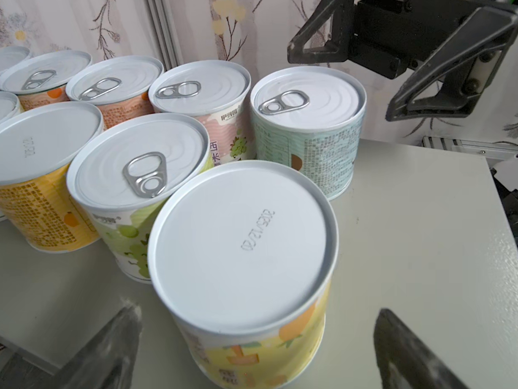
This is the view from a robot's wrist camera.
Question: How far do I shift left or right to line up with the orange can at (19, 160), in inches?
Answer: Just about 5.1 in to the left.

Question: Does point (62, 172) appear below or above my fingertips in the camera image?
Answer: Point (62, 172) appears above the fingertips in the camera image.

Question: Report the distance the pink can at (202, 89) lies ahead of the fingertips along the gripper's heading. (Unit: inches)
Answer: 5.6 in ahead.

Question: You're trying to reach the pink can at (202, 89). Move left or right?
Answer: Going by the photo, left.

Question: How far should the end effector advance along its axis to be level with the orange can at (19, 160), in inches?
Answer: Approximately 3.2 in.

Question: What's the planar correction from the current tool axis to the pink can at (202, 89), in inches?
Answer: Move 1.4 in to the left and 1.4 in up.

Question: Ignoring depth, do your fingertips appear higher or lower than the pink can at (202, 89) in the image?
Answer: The fingertips are lower in the image.

